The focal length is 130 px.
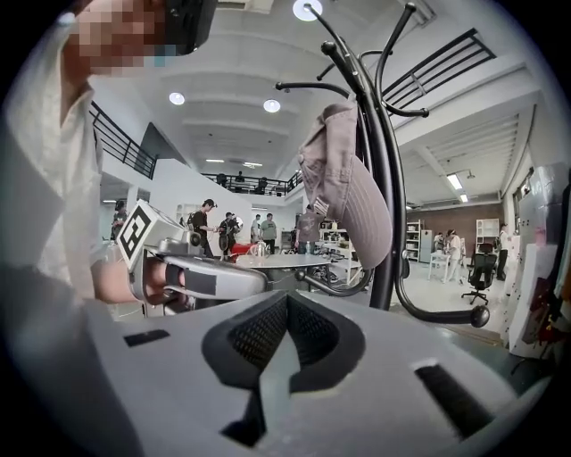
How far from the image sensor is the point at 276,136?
6098mm

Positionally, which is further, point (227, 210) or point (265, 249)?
point (227, 210)

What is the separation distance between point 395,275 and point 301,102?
627.1 centimetres

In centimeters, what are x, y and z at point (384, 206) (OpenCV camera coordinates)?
(14.0, -2.5, 16.6)

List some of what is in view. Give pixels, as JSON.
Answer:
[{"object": "cap", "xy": [343, 188]}]

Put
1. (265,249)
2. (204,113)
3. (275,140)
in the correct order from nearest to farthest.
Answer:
(265,249), (204,113), (275,140)

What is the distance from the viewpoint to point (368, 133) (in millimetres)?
188

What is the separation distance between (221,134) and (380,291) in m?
7.961

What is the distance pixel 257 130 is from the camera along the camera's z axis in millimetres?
5699

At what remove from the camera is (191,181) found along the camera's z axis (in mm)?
4145

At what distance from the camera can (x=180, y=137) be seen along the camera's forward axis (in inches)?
190.54

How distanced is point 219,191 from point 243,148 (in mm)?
3912

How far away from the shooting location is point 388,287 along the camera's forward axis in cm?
16.8

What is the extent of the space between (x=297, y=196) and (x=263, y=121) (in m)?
3.824

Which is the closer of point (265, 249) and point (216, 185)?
point (265, 249)

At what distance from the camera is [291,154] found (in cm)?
659.1

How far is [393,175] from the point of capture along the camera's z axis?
6.74 inches

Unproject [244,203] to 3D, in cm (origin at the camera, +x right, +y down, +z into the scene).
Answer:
(-155.0, -80.9, 492.1)
